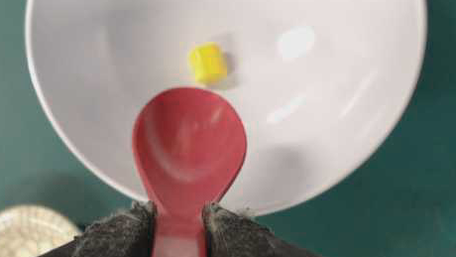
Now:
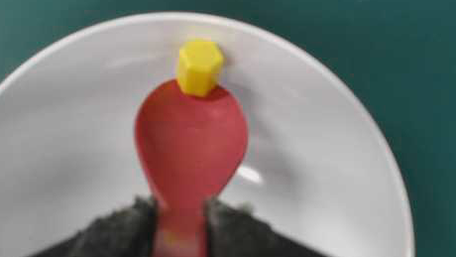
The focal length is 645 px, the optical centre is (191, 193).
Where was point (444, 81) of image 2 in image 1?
out of view
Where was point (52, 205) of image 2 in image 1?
[114, 4]
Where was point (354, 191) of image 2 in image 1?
out of view
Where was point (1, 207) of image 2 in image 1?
out of view
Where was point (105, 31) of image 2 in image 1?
out of view
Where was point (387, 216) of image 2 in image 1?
out of view
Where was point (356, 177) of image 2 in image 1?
out of view
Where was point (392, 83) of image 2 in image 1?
out of view
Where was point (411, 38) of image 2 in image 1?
out of view
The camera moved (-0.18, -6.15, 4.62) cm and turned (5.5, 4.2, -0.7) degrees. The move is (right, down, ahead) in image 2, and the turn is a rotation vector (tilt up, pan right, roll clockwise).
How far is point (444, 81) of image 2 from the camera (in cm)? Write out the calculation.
Same point in image 1: out of view, so can't triangulate
Estimated depth ≈ 28.7 cm
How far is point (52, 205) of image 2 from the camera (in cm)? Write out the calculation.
Same point in image 1: (114, 4)
Lens distortion: small
Without the rotation = (114, 4) rotated by (-5.5, -4.2, 0.7) degrees = (70, 67)
Parallax in y = 67 - 205 = -138 px
Pixels from centre = 67 - 193 = -126 px
Depth = (focal length * move down - pixels from centre * move ahead) / parallax = (645 * (-6.15) - (-126) * 4.62) / (-138) = (-3966.75 - (-582.12)) / (-138) = -3384.63 / (-138) = 24.5 cm
